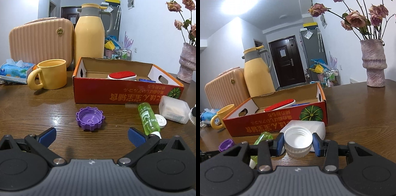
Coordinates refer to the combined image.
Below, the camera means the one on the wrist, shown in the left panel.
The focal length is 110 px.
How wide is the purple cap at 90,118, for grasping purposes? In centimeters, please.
That'd be about 5.2 cm.
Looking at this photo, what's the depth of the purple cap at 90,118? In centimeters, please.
Maybe 22.6 cm.
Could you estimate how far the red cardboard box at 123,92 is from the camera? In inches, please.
It's roughly 10.3 in from the lens.
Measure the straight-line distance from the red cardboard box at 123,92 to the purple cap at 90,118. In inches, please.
Around 4.0 in.
